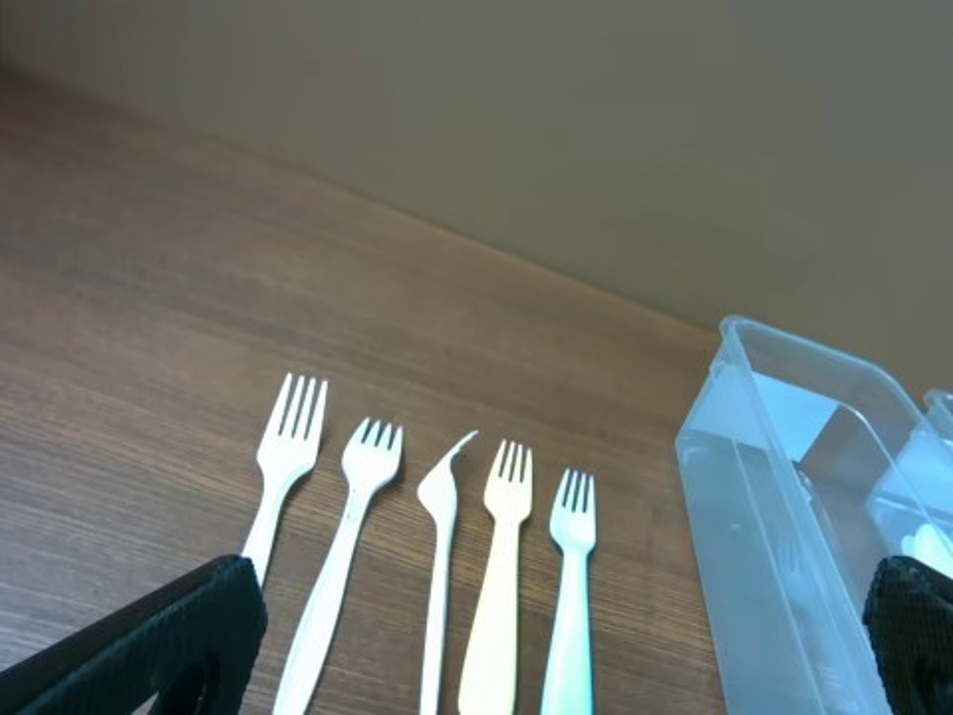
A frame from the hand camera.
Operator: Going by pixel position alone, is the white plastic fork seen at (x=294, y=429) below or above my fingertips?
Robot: In the image, the white plastic fork seen at (x=294, y=429) is above the fingertips.
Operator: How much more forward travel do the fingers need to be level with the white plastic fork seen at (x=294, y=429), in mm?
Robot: About 213mm along the axis.
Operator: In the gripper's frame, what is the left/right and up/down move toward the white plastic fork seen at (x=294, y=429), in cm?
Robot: Move the gripper 14.4cm left and 10.8cm down.
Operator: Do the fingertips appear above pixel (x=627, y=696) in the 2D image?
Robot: Yes.
